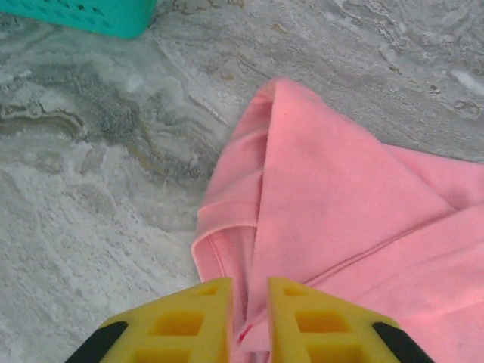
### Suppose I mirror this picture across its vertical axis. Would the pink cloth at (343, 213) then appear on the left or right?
Left.

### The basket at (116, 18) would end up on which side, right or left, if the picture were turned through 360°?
Left.

